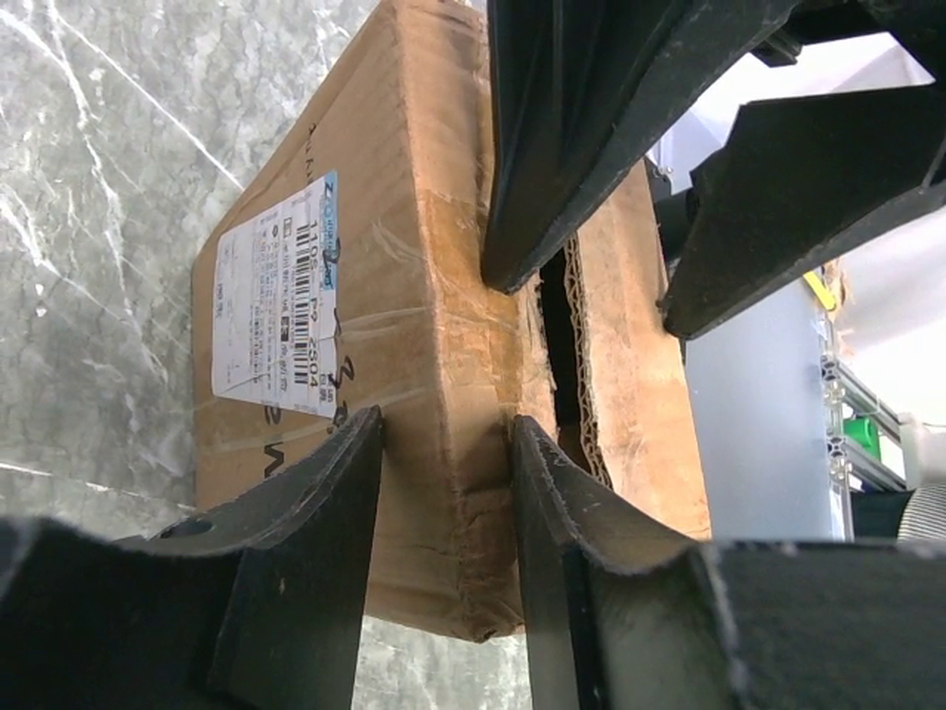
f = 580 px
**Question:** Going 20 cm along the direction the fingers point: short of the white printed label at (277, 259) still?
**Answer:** No.

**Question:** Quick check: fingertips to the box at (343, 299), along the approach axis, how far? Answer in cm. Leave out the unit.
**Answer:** 3.8

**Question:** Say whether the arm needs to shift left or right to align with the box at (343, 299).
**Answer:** left

